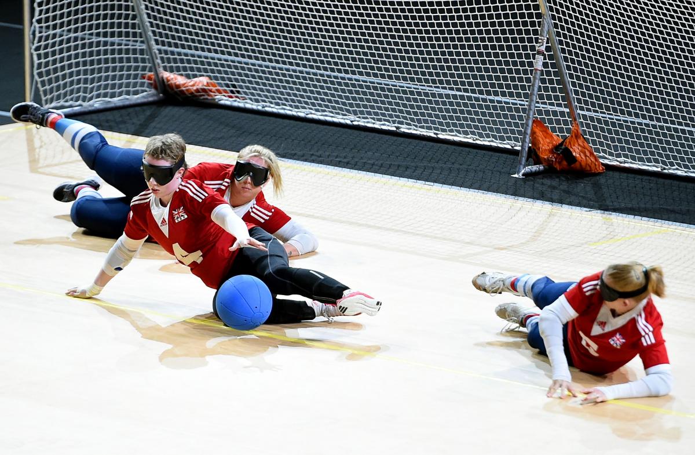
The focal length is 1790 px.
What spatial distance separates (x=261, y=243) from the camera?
8039 mm

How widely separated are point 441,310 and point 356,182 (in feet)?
17.8

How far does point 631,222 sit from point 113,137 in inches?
211

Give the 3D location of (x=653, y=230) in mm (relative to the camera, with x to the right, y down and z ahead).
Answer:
(2246, 21, 13141)

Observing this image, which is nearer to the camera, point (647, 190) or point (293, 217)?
point (293, 217)

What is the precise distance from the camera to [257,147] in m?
10.0

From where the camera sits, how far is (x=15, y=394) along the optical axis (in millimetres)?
6816

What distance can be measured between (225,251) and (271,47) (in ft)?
58.1

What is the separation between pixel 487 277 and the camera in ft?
30.8

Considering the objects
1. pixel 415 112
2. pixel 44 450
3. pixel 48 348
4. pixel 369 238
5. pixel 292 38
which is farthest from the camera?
pixel 292 38

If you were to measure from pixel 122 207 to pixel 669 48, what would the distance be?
615 inches

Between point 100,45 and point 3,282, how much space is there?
586 inches

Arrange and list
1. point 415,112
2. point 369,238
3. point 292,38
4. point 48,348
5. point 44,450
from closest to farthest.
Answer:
point 44,450
point 48,348
point 369,238
point 415,112
point 292,38

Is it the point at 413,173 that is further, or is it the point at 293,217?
the point at 413,173

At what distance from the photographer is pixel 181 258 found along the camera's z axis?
8.70 metres

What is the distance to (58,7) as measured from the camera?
22906mm

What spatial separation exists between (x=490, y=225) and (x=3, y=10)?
57.9ft

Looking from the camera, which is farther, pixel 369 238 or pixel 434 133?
pixel 434 133

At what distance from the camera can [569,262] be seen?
11.3 metres

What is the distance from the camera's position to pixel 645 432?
686 centimetres

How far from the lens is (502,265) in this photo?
36.1 ft

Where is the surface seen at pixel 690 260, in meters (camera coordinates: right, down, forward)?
(2.25, 0.22, 11.77)

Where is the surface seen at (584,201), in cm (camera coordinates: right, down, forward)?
(190, -21, 1440)
